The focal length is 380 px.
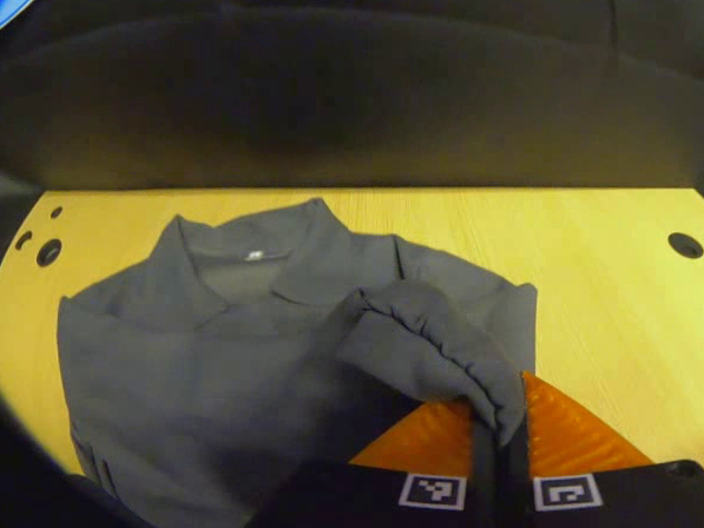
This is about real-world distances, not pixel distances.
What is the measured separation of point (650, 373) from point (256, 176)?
0.446 m

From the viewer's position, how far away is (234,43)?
0.800 ft

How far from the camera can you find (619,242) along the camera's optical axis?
0.329 meters

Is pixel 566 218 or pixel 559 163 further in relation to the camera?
pixel 566 218

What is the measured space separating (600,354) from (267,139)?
375 millimetres

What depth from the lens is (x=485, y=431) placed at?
105 mm

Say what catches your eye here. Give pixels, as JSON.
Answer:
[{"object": "sleeve", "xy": [434, 344]}]

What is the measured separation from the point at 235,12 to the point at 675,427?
496mm

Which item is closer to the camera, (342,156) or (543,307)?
(543,307)

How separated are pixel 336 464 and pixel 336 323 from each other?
22.0 centimetres

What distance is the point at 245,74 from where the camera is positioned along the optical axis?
27.3 centimetres

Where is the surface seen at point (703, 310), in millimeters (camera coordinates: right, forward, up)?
(333, 252, -72)

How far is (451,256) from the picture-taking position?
0.341 meters

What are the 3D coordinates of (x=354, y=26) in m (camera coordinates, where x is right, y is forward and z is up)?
(-0.015, 0.224, 0.187)

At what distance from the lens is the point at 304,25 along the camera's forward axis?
227 millimetres

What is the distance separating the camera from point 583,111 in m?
0.255

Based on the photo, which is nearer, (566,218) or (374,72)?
(374,72)

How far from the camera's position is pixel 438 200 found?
403 millimetres
